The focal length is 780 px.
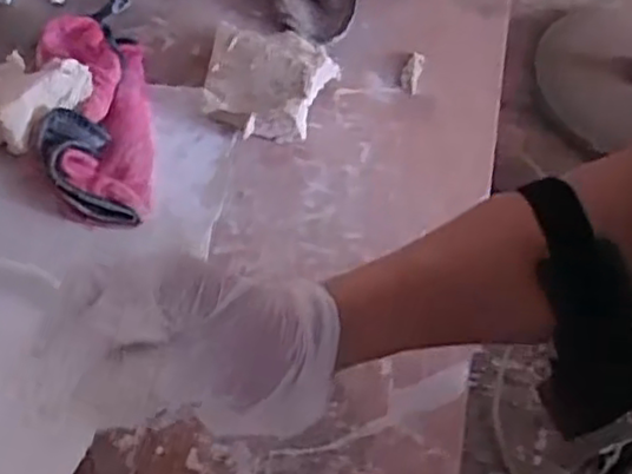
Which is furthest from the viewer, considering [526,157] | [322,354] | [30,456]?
[526,157]

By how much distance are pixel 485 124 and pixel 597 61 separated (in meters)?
1.040

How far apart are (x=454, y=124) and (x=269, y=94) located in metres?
0.162

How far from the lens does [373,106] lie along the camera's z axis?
672mm

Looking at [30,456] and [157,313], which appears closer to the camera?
[157,313]

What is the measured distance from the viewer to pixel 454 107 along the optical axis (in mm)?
680

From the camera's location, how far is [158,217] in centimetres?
58.6

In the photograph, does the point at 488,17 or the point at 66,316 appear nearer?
the point at 66,316

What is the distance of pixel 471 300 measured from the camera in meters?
0.379

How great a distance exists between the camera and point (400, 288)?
378 millimetres

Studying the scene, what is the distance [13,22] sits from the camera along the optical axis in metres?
0.690

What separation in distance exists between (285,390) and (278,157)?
12.17 inches

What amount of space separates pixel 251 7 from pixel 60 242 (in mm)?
290

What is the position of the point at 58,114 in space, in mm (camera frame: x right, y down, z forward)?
(-194, -91, 567)

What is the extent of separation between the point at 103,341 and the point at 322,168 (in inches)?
13.41

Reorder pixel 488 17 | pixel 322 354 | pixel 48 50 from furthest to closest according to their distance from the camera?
pixel 488 17 → pixel 48 50 → pixel 322 354

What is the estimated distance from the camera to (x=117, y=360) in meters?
0.328

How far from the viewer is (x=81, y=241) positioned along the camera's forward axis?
572 millimetres

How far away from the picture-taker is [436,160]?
2.128ft

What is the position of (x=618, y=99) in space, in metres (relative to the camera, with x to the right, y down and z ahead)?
(0.586, -0.272, 1.572)

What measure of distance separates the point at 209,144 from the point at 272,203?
7.5 cm

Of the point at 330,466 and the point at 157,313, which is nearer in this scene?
the point at 157,313

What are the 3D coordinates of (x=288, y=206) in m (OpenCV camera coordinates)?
(-0.023, -0.024, 0.612)
